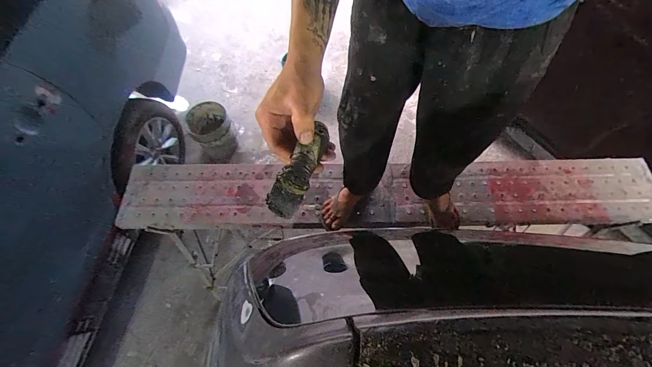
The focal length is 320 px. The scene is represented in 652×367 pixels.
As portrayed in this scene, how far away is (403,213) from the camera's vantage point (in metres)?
1.16

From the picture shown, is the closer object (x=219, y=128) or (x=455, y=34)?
(x=455, y=34)

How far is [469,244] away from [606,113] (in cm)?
164.4

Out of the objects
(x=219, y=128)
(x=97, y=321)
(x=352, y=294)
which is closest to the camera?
(x=352, y=294)

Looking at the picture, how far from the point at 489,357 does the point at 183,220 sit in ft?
3.57

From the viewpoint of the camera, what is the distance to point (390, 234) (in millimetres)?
1113

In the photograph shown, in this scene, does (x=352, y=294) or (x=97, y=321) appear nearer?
(x=352, y=294)

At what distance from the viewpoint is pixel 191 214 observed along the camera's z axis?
114.5cm

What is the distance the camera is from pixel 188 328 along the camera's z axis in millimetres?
1885

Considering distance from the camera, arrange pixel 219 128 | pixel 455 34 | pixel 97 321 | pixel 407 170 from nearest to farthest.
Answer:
pixel 455 34 → pixel 407 170 → pixel 97 321 → pixel 219 128

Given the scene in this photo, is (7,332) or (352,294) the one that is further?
(7,332)

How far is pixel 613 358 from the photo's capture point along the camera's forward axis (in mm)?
243

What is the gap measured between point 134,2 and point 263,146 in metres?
1.16

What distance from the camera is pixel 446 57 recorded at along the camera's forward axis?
588 mm

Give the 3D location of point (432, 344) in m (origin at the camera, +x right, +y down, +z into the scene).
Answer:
(0.088, 0.133, 0.261)

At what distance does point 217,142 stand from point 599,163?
205.2 cm

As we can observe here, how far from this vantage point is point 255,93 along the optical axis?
8.696ft

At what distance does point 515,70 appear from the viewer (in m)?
0.54

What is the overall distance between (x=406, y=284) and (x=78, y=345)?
1570 millimetres

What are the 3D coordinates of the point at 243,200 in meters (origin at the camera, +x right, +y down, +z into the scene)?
(-0.310, 0.064, 1.187)

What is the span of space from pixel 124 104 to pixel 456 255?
188.8 cm

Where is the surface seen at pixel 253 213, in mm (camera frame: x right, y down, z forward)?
(-268, 111, 1165)

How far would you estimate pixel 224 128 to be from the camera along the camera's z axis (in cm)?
221.6
